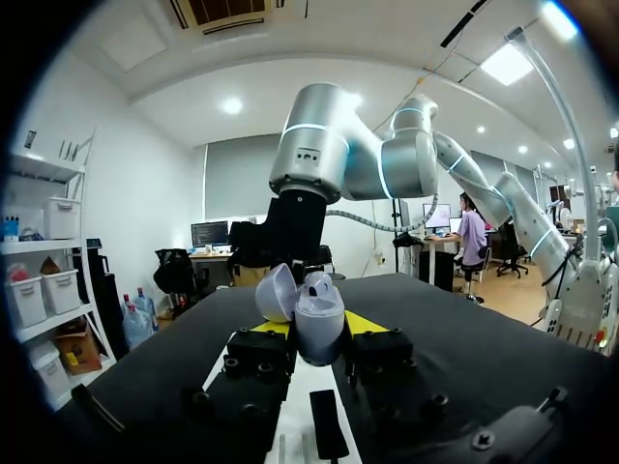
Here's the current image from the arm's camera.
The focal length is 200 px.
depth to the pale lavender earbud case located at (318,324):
9 cm
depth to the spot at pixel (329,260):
175 cm
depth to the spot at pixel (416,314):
35 cm
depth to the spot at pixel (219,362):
22 cm
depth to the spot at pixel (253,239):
22 cm
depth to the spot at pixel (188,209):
265 cm
